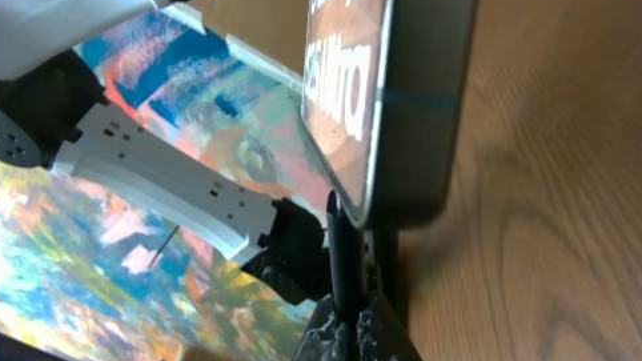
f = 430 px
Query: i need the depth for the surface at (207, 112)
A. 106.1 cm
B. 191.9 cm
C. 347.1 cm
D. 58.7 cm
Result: A
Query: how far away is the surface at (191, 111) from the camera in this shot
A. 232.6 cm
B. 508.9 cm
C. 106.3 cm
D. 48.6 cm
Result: C
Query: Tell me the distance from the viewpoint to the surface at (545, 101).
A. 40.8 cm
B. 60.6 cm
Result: A
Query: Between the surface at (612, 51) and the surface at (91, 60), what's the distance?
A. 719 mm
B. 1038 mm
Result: B
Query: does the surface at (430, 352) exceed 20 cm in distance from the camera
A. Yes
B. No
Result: A
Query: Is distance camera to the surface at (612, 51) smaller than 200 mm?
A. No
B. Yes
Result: A
